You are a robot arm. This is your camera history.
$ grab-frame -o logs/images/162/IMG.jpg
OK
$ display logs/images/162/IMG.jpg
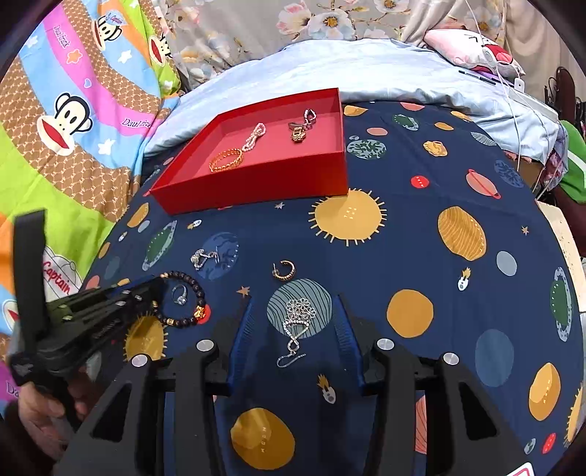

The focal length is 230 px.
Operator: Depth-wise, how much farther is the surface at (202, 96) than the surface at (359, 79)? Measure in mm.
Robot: 250 millimetres
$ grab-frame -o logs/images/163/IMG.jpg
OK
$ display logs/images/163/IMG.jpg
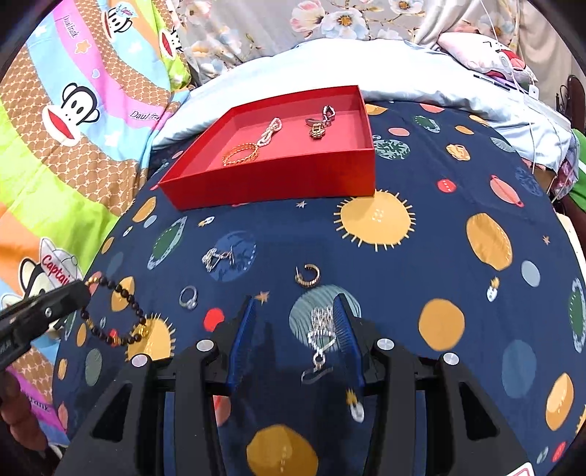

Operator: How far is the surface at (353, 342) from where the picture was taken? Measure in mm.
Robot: 81 millimetres
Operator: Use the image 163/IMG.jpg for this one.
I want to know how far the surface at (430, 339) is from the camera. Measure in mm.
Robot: 117 millimetres
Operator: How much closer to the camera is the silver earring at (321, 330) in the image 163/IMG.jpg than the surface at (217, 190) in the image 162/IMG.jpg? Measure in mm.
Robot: 91 millimetres
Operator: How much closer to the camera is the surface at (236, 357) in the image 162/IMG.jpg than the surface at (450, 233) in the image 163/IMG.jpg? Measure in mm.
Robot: 83 millimetres
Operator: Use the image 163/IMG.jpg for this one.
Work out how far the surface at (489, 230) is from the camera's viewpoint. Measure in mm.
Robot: 145 millimetres
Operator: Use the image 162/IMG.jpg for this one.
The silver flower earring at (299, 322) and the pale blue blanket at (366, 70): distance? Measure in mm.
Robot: 621 millimetres
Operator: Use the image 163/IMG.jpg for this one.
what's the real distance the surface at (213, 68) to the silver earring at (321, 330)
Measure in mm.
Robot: 1354 millimetres
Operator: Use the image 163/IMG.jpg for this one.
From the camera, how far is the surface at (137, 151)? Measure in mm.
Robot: 431 millimetres
